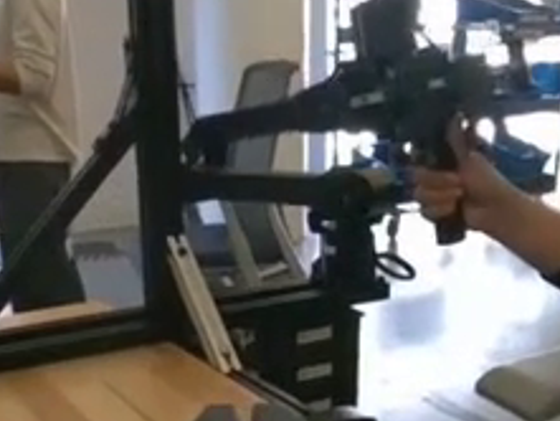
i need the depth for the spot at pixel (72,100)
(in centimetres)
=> about 243.8 centimetres
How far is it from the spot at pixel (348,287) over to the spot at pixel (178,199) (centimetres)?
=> about 25.6 centimetres
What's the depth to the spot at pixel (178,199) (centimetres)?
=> about 81.2 centimetres
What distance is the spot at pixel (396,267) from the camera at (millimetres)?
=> about 989 millimetres
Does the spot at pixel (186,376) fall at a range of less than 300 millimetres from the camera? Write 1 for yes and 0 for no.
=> 0
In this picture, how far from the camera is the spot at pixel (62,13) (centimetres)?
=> about 234.1 centimetres
